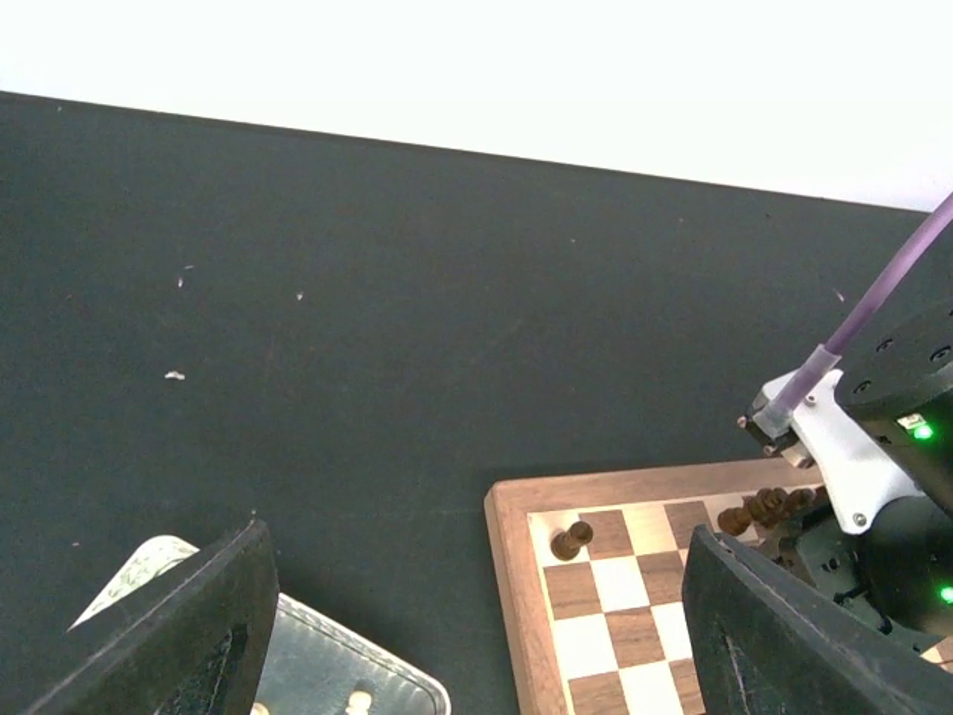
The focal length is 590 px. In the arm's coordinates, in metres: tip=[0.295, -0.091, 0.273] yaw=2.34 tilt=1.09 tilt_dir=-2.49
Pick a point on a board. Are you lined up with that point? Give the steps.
Board: pixel (597, 633)
Spot straight below the gripper: (370, 708)
Offset right in the image ≈ 0.121 m
Offset up in the image ≈ 0.039 m
Image right, in the arm's axes = (cos(yaw), sin(yaw)) = (cos(2.34), sin(2.34)) = (-0.696, 0.718)
Image up, in the arm's axes = (-sin(yaw), cos(yaw)) = (-0.718, -0.696)
Move = offset right × image right + offset up × image up = 0.121 × (-0.696, 0.718) + 0.039 × (-0.718, -0.696) = (-0.112, 0.060) m
New position = tip + move = (0.295, -0.091) + (-0.112, 0.060) = (0.183, -0.031) m
Length of the move = √((-0.112)² + 0.060²) = 0.127 m
Lined up (within 0.02 m)? 0.127 ≥ 0.02, so no
